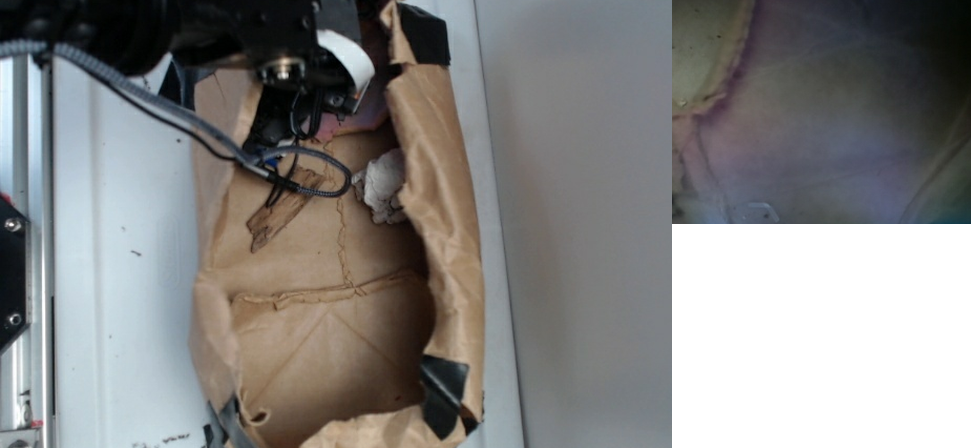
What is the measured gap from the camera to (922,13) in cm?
7.1

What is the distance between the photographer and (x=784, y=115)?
0.065m

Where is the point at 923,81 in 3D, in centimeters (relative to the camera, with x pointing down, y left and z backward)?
(-0.7, -2.4, -7.0)

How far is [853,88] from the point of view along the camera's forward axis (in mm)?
67

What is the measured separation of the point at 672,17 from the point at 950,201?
7.6 centimetres

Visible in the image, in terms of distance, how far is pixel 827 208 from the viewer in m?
0.066

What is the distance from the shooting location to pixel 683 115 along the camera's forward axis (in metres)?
0.062

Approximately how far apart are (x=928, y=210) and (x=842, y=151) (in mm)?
25

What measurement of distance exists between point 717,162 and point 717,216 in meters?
0.012

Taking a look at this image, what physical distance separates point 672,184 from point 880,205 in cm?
4.7

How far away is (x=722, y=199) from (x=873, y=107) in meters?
0.040

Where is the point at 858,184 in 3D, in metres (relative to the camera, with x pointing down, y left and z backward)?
(0.017, -0.009, -0.068)

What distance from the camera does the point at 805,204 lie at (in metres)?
0.065

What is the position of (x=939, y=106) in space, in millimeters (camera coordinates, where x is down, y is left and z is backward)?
(-1, -28, -71)

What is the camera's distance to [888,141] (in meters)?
0.069

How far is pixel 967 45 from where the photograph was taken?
7.2 cm

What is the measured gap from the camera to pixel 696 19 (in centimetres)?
6.6

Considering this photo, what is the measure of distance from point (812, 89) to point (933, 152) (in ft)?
0.106
